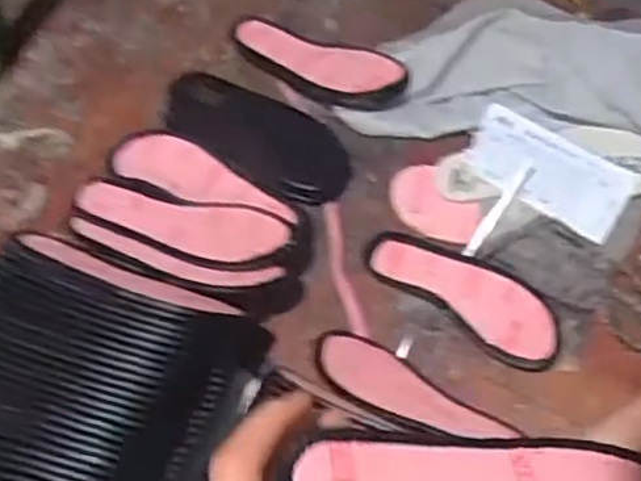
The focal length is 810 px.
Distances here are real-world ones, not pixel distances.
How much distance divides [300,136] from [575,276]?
0.347 meters

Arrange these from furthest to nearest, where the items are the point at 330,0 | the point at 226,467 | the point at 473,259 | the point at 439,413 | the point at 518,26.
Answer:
the point at 330,0, the point at 518,26, the point at 473,259, the point at 439,413, the point at 226,467

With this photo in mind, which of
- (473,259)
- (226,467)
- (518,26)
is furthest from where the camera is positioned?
(518,26)

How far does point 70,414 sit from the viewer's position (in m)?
0.737

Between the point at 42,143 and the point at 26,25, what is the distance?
110.4cm

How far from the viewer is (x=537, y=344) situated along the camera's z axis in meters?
0.778

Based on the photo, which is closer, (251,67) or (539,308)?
(539,308)

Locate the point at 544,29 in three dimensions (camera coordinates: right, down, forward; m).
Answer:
(0.257, -0.243, 0.919)

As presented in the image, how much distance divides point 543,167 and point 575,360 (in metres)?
0.212

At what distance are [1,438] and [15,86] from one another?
50.4 centimetres

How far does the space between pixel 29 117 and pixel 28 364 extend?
1.301 feet

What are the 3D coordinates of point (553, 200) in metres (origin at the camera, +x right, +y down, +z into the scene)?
(0.246, -0.044, 0.834)

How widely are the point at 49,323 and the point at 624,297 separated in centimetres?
54.0

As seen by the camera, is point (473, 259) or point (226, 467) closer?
point (226, 467)

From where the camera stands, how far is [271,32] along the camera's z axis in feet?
3.318

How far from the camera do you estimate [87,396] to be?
740mm

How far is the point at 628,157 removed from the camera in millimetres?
830

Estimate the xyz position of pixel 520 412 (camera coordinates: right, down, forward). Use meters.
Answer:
(0.194, 0.167, 0.760)

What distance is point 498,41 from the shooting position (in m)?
0.932

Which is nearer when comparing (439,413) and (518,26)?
(439,413)

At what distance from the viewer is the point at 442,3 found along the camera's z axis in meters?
1.004

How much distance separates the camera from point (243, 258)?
825 mm

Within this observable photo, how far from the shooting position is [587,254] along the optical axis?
2.646 ft
